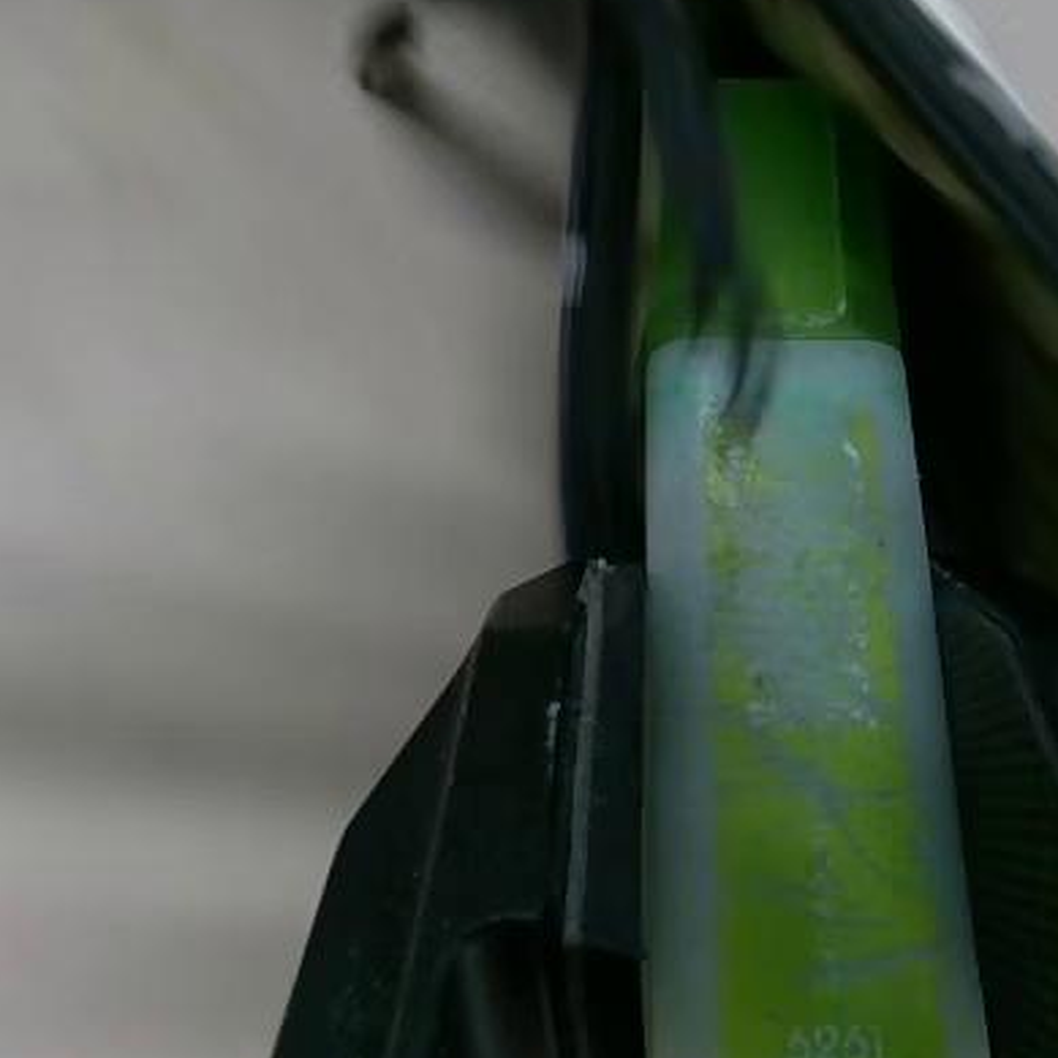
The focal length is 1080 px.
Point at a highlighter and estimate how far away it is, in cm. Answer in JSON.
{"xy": [771, 648], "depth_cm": 8.1}
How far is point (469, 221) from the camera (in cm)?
16.5
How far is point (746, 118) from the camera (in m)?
0.096
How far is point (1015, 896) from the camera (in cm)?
6.9
